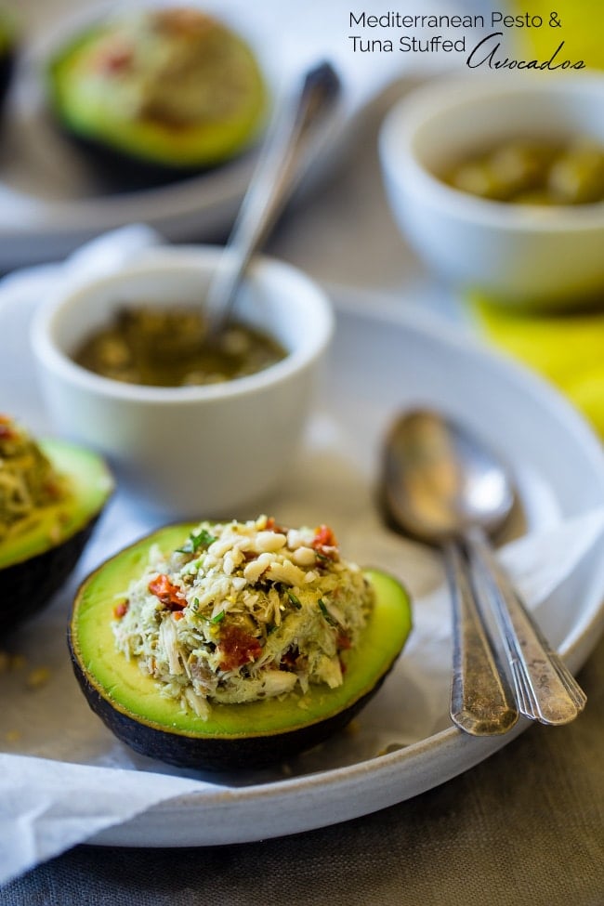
Measure longest side of the stuffed avocado half at (233, 642). Answer in m.
0.085 m.
What's the real length of the spoon handle at (271, 185), longest dimension (m)?
0.106 m.
need width of the white ceramic bowl at (189, 419)
Answer in m.
0.088 m.
Tell me which of the spoon handle at (271, 185) and the stuffed avocado half at (233, 642) is more distant from the lens.
The spoon handle.
Tell me if the stuffed avocado half at (233, 642) would slide into a 0.099 m opening without touching the sides. Reply YES or NO.
YES.
